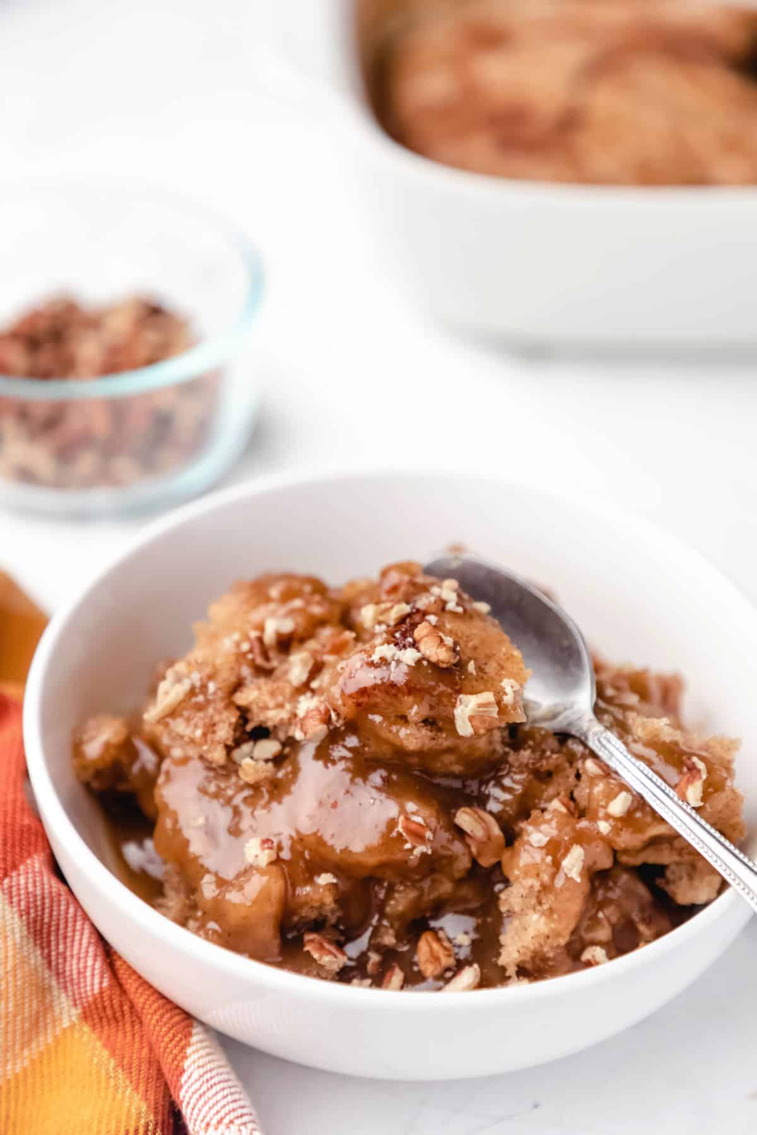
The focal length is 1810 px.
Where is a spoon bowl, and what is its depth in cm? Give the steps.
Position in the image: (534, 640)
Opposite edges: (470, 556), (586, 713)
Span in the image = √((586 − 470)² + (713 − 556)²) = 195 px
True span ≈ 4.1 cm
Distance from the camera = focal length × true span ÷ span in the image = 1810 × 4.1 ÷ 195 = 38.1 cm
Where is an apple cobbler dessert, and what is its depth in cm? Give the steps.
Position in the image: (395, 794)
Opposite edges: (77, 736), (740, 835)
Span in the image = √((740 − 77)² + (835 − 736)²) = 670 px
True span ≈ 13.2 cm
Distance from the camera = focal length × true span ÷ span in the image = 1810 × 13.2 ÷ 670 = 35.7 cm
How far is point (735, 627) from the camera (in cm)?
38.8
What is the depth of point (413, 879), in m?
0.353
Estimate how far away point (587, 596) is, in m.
0.429
